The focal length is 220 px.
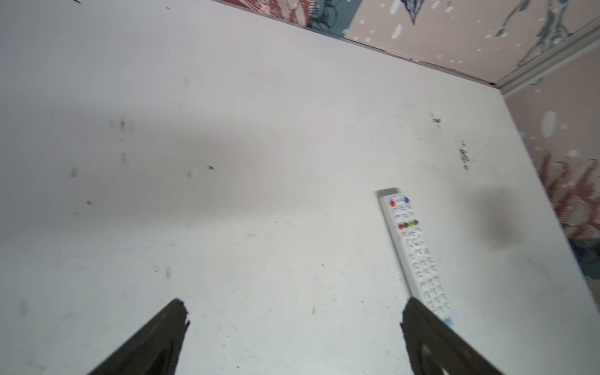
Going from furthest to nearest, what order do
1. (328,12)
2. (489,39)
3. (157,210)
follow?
(489,39) > (328,12) > (157,210)

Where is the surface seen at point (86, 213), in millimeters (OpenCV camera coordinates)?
(-195, 22, 199)

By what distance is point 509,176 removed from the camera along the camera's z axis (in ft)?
1.740

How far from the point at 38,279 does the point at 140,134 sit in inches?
5.59

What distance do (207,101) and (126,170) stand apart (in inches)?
4.67

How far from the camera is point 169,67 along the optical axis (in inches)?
10.66

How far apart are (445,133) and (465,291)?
28.6 centimetres

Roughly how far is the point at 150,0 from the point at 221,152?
0.223 metres

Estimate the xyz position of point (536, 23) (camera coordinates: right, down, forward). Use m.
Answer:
(0.536, -0.350, 0.514)

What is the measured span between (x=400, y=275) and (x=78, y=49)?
472 mm

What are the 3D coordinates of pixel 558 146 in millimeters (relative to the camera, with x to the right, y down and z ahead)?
(669, -101, 600)

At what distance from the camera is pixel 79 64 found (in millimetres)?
231

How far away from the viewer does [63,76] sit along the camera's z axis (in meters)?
0.221

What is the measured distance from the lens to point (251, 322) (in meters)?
0.229

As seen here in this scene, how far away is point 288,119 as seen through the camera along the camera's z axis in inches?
12.69

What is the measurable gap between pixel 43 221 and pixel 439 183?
53.0cm

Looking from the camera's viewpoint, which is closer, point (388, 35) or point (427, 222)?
point (427, 222)

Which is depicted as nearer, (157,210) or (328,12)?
(157,210)

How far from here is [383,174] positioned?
0.368 metres

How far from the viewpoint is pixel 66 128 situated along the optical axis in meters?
0.211

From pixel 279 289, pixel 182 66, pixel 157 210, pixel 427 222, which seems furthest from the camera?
pixel 427 222

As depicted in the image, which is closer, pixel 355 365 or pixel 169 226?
pixel 169 226

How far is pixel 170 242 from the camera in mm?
220
